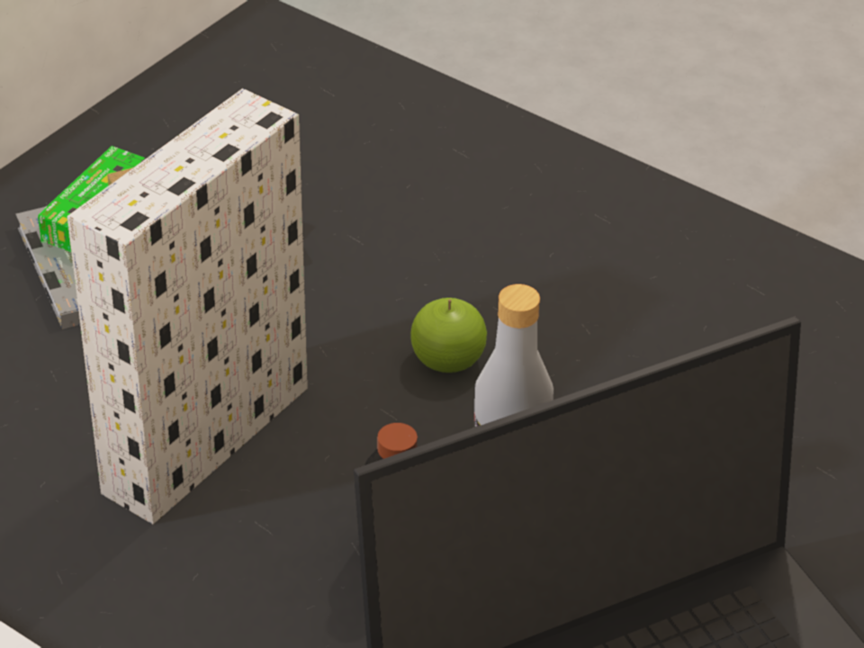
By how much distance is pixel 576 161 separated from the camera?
214.7 cm

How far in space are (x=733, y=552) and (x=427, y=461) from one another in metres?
0.32

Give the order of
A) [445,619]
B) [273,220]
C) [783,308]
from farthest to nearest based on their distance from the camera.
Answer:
1. [783,308]
2. [273,220]
3. [445,619]

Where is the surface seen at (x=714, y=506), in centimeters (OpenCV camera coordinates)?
(21.5, 13.9, 169.6)

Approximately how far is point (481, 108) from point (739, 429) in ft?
2.12

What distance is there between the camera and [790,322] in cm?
163.2

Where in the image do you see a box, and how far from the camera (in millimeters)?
(193, 301), 1696 millimeters

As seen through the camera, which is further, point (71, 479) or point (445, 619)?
point (71, 479)

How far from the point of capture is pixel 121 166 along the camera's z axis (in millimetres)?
2054

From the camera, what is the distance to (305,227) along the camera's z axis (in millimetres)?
2067

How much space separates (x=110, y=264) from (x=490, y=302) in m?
0.47

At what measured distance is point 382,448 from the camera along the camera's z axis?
1.69 metres

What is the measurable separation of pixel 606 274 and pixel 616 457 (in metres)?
0.43

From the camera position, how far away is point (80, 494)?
180.8 centimetres

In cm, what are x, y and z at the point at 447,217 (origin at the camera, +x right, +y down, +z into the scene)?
(1.5, -10.0, 208.1)

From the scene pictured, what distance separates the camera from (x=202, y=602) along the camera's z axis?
1.73m

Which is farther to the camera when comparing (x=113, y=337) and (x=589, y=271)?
(x=589, y=271)

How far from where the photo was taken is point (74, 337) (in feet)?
6.39
